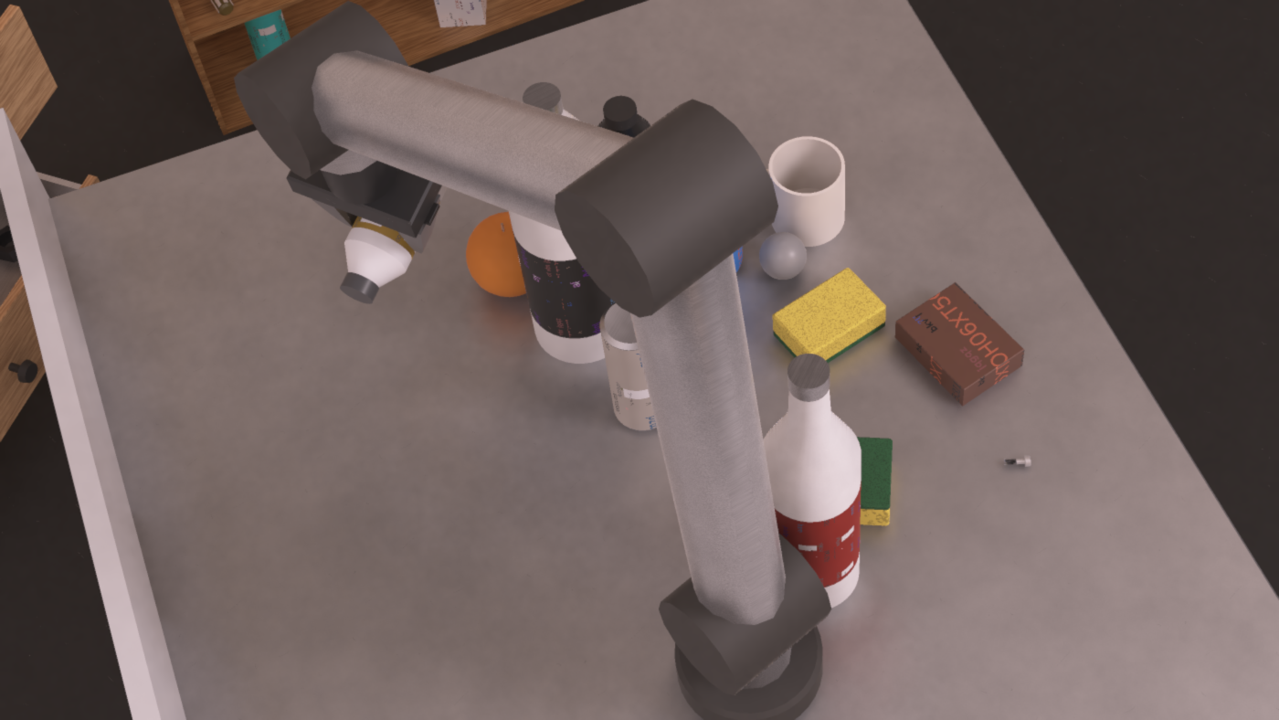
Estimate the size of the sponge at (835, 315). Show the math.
Physical size ≈ 9.1 cm
Edge pixels: (786, 347), (872, 292)
Size in pixels = √((872 - 786)² + (347 - 292)²) = 102 px
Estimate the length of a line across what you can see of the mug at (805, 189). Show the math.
Physical size ≈ 9.9 cm
Edge pixels: (805, 136), (805, 246)
Size in pixels = 246 - 136 = 110 px
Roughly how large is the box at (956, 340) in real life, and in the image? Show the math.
Physical size ≈ 9.7 cm
Edge pixels: (921, 304), (997, 382)
Size in pixels = √((997 - 921)² + (382 - 304)²) = 109 px
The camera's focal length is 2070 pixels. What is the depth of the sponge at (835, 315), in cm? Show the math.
Depth = focal length × physical size / size in pixels = 2070 × 9.1 / 102 = 184.7 cm
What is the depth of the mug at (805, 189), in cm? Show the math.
Depth = focal length × physical size / size in pixels = 2070 × 9.9 / 110 = 186.3 cm
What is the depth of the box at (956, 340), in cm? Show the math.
Depth = focal length × physical size / size in pixels = 2070 × 9.7 / 109 = 184.2 cm
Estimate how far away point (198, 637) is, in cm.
172.3
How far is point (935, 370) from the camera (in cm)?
179.4
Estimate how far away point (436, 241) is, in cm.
193.3
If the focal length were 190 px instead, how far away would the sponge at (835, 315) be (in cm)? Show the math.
Depth = focal length × physical size / size in pixels = 190 × 9.1 / 102 = 17.0 cm
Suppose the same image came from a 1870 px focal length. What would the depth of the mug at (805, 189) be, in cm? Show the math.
Depth = focal length × physical size / size in pixels = 1870 × 9.9 / 110 = 168.3 cm
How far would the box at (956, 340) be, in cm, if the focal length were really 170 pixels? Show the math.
Depth = focal length × physical size / size in pixels = 170 × 9.7 / 109 = 15.1 cm
